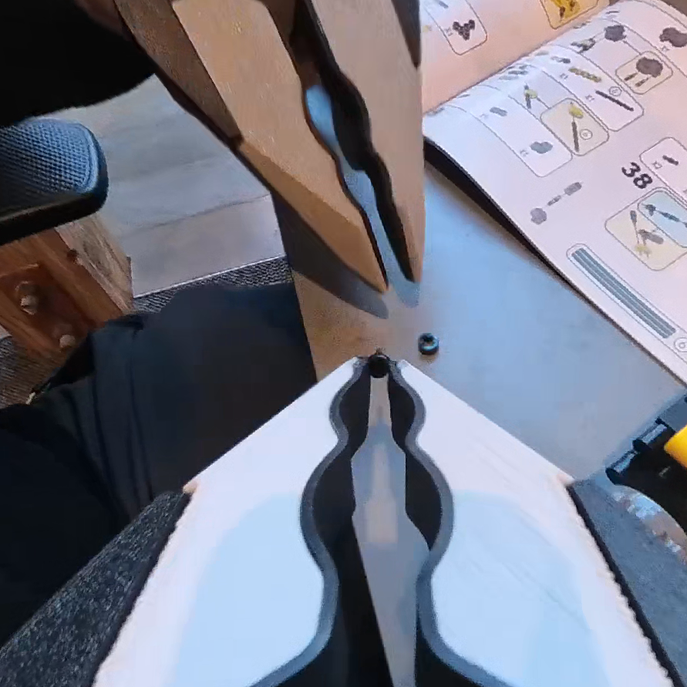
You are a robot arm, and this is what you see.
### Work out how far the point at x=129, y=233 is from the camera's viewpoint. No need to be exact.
1320 mm.

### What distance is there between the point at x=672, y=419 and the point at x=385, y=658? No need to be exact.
109 mm.

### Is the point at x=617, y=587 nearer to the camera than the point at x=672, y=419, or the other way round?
The point at x=617, y=587.

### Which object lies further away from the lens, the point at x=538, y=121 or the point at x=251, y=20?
The point at x=538, y=121.

